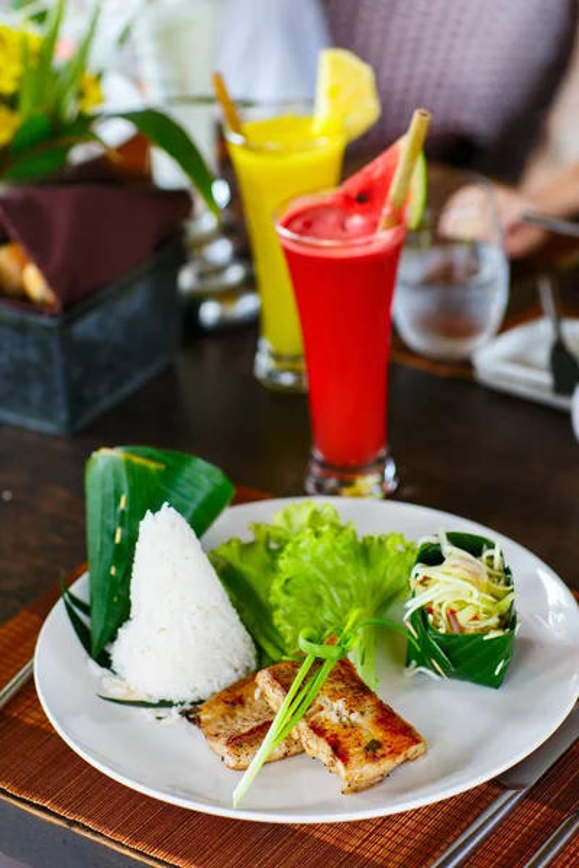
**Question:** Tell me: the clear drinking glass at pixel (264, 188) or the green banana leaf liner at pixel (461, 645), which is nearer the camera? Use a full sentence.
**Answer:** In the depth comparison of the clear drinking glass at pixel (264, 188) and the green banana leaf liner at pixel (461, 645), the closer one is the green banana leaf liner.

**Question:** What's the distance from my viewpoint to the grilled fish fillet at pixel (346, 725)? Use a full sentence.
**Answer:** The camera sees the grilled fish fillet at pixel (346, 725) at a depth of 0.839 m.

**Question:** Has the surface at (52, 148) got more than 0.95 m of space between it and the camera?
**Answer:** yes

